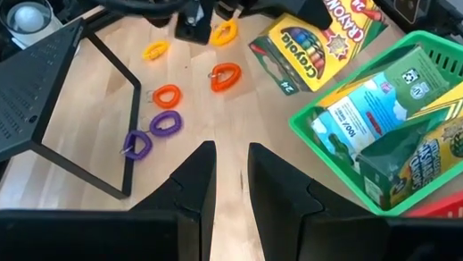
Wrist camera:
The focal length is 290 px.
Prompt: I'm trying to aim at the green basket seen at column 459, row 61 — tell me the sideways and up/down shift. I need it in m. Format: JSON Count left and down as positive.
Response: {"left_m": -0.204, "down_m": -0.007}

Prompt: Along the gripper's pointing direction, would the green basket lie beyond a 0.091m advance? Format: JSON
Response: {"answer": true}

